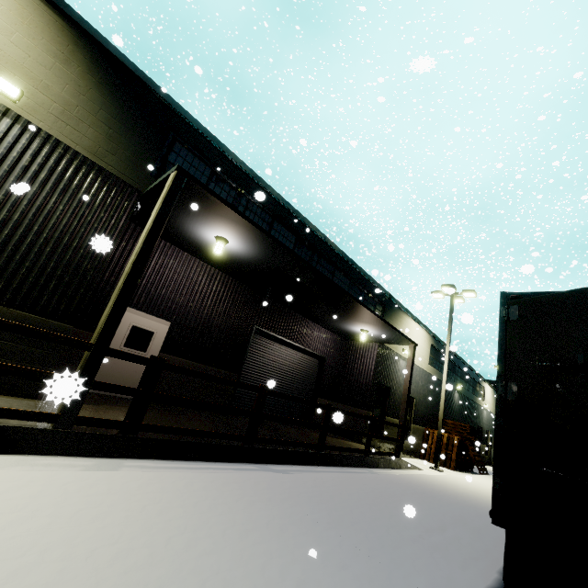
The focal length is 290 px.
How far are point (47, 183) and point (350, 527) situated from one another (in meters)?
8.23

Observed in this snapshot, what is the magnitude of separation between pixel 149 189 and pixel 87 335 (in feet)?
14.4

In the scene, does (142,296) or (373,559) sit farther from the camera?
(142,296)

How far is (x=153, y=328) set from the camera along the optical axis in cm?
935

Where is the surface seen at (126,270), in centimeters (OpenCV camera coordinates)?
(-300, -42, 526)

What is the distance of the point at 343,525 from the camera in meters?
4.14

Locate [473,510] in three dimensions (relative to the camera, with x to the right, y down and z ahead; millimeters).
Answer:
(4489, 5407, 7348)

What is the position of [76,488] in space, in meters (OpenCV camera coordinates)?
(-2.35, 2.10, 3.18)

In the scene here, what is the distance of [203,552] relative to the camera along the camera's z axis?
8.84 ft

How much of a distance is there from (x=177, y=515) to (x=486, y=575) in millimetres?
4019

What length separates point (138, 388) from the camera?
527cm

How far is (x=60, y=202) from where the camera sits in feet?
20.0

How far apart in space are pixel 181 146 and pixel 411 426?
60.7ft

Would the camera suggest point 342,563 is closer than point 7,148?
Yes

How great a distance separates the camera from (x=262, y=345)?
500 inches

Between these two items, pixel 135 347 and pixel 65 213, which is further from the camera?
pixel 135 347

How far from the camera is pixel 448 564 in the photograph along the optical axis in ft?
12.7

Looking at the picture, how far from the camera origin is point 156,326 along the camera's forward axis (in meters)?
9.41

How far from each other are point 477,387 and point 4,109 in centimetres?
3567

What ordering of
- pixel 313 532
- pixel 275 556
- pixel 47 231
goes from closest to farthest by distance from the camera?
pixel 275 556 → pixel 313 532 → pixel 47 231

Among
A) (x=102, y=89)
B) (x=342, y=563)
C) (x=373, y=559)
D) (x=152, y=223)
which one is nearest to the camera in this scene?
(x=342, y=563)

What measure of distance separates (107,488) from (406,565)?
3.61 m

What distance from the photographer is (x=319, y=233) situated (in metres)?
11.9
